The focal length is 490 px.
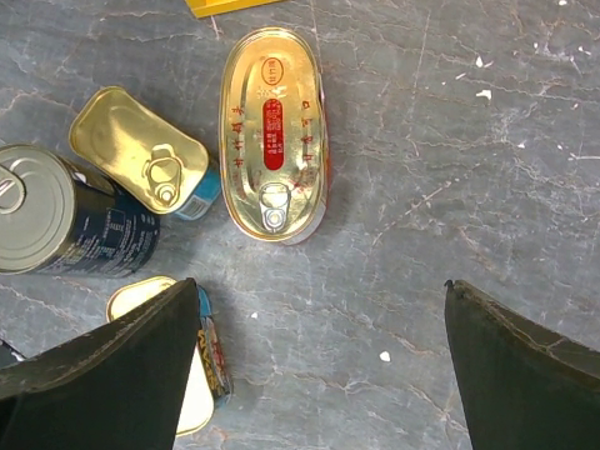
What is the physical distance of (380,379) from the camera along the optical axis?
336mm

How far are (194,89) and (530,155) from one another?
0.259 meters

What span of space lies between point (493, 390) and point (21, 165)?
280 millimetres

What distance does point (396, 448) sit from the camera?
12.88 inches

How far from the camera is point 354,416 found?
1.099 ft

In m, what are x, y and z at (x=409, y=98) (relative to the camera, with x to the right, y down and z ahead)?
(0.082, -0.094, 0.362)

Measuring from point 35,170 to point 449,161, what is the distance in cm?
26.7

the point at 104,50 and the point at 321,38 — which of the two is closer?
the point at 321,38

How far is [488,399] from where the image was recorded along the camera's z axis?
108 millimetres

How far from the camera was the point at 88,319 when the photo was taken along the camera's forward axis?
0.377m

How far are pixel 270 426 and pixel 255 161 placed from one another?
0.186m

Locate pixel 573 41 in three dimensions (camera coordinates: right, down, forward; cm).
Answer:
(20.0, -13.4, 34.8)

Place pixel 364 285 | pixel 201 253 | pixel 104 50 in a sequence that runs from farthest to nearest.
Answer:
1. pixel 104 50
2. pixel 201 253
3. pixel 364 285

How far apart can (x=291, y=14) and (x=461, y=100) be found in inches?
5.84

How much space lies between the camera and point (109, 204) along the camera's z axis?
31.0cm

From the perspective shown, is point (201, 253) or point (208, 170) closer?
point (208, 170)

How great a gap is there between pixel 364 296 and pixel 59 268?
196 mm

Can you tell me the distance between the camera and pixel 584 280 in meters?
0.323

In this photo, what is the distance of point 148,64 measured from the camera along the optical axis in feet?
1.315

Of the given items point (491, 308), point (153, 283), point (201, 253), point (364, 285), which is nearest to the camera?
point (491, 308)

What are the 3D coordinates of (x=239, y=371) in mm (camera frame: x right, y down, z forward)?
(-44, 106, 353)

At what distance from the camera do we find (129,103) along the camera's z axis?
1.123 ft

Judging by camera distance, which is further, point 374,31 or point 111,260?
point 374,31
